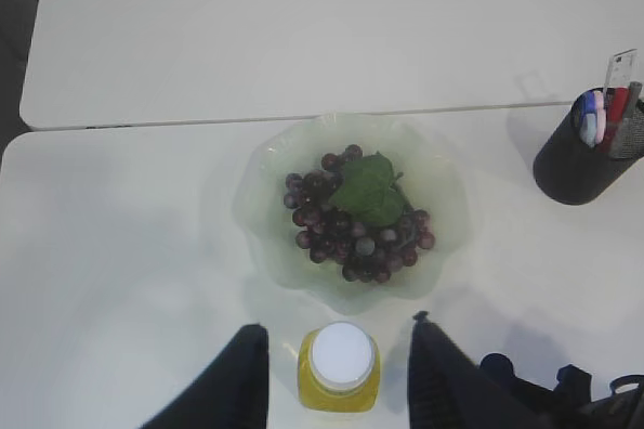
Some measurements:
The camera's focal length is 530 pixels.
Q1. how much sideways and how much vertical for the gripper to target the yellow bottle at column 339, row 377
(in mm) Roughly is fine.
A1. right: 3 millimeters; down: 129 millimeters

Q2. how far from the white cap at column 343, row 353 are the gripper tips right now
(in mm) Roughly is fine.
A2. about 211 millimeters

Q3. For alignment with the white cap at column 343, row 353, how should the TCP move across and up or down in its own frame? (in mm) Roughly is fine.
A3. right: 6 millimeters; down: 119 millimeters

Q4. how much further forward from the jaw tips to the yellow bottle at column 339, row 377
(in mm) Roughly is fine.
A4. about 165 millimeters

